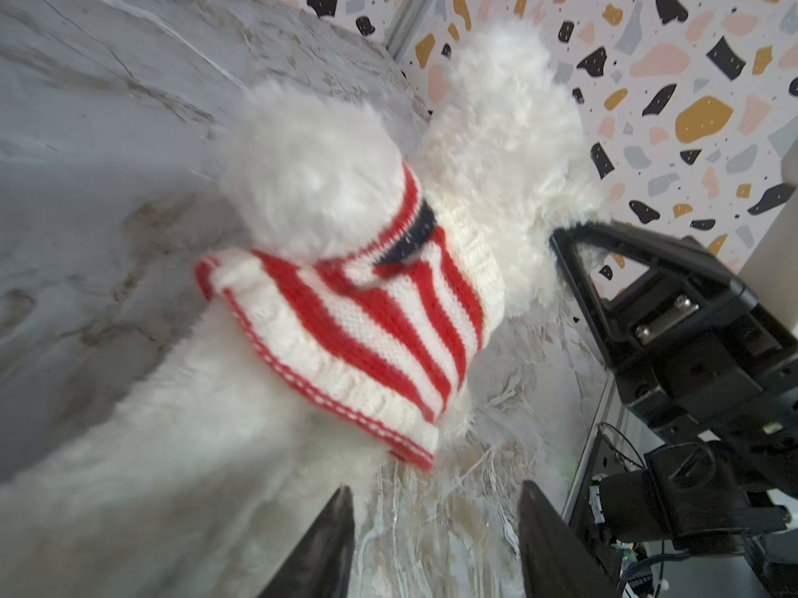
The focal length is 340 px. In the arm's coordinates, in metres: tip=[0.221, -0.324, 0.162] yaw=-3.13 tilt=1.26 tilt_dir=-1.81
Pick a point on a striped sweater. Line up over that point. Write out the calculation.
Striped sweater: at (369, 327)
Where the gripper would land: (265, 566)
Error right in the picture ≈ -0.027 m (as if seen from straight overhead; perspective puts the point's pixel right of the landing spot)
Error up in the picture ≈ 0.045 m
Picture right, in the arm's axes = (cos(yaw), sin(yaw)) = (cos(-3.13), sin(-3.13)) = (-1.000, -0.012)
Picture up, in the arm's axes = (-sin(yaw), cos(yaw)) = (0.012, -1.000)
Move = error right * picture right + error up * picture up = -0.027 * (-1.000, -0.012) + 0.045 * (0.012, -1.000) = (0.028, -0.045) m
New position = tip + move = (0.221, -0.324) + (0.028, -0.045) = (0.249, -0.369) m
Length of the move = sqrt(0.028^2 + (-0.045)^2) = 0.053 m
Already lined up (within 0.02 m)? 0.053 >= 0.02, so no
